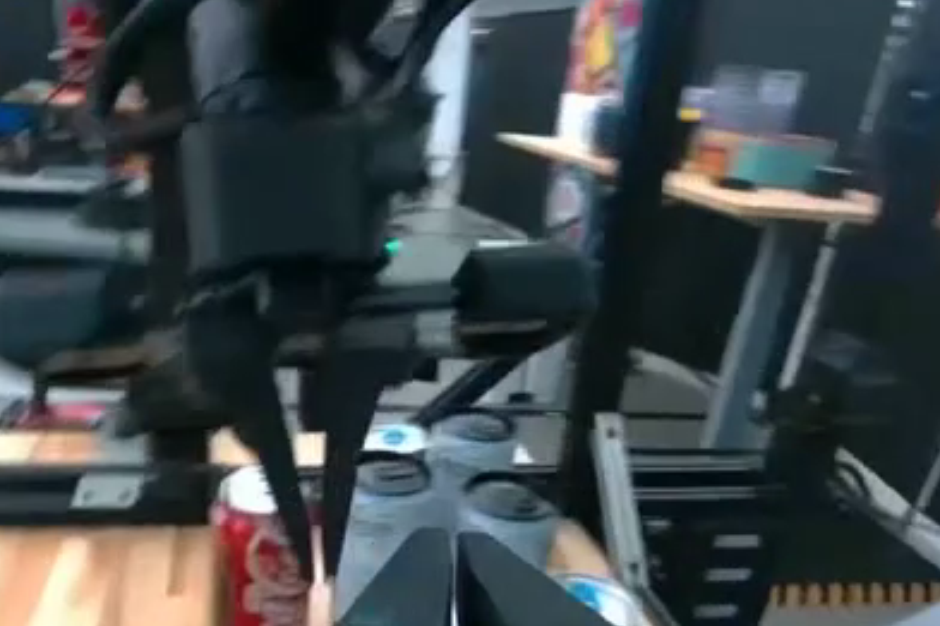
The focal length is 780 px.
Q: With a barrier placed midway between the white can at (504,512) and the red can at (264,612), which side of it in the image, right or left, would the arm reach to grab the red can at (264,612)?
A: Left.
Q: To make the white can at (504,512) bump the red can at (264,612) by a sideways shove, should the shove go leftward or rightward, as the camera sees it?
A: Leftward.
